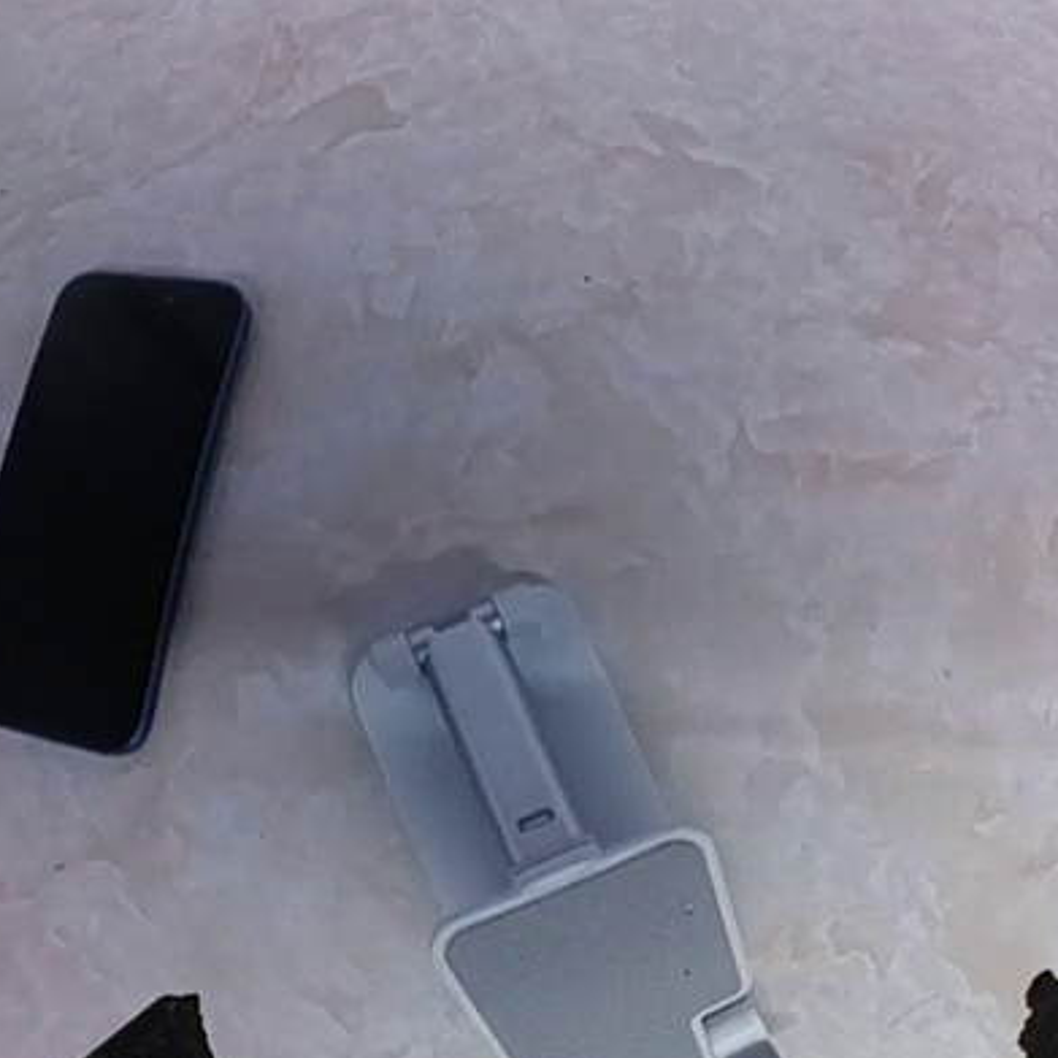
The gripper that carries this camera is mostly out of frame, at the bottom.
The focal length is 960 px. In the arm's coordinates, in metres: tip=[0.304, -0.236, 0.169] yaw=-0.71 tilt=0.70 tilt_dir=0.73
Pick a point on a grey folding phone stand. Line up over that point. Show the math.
Grey folding phone stand: at (585, 945)
Spot straight below the gripper: (565, 935)
Gap right in the image ≈ 0.004 m
Gap up in the image ≈ -0.003 m
Image right, in the arm's axes = (cos(yaw), sin(yaw)) = (cos(-0.71), sin(-0.71)) = (0.758, -0.652)
Image up, in the arm's axes = (-sin(yaw), cos(yaw)) = (0.652, 0.758)
Move = gap right * image right + gap up * image up = 0.004 * (0.758, -0.652) + (-0.003) * (0.652, 0.758) = (0.001, -0.005) m
Goal = tip + move = (0.304, -0.236) + (0.001, -0.005) = (0.305, -0.241) m
Length of the move = sqrt(0.001^2 + (-0.005)^2) = 0.005 m
Lined up already (within 0.02 m)? 0.005 < 0.02, so yes
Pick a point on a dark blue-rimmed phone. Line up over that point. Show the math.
Dark blue-rimmed phone: at (98, 496)
Spot straight below the gripper: (565, 935)
Gap right in the image ≈ -0.136 m
Gap up in the image ≈ 0.115 m
Image right, in the arm's axes = (cos(yaw), sin(yaw)) = (cos(-0.71), sin(-0.71)) = (0.758, -0.652)
Image up, in the arm's axes = (-sin(yaw), cos(yaw)) = (0.652, 0.758)
Move = gap right * image right + gap up * image up = -0.136 * (0.758, -0.652) + 0.115 * (0.652, 0.758) = (-0.028, 0.176) m
Goal = tip + move = (0.304, -0.236) + (-0.028, 0.176) = (0.276, -0.060) m
Length of the move = sqrt((-0.028)^2 + 0.176^2) = 0.178 m
Lined up already (within 0.02 m)? 0.178 >= 0.02, so no
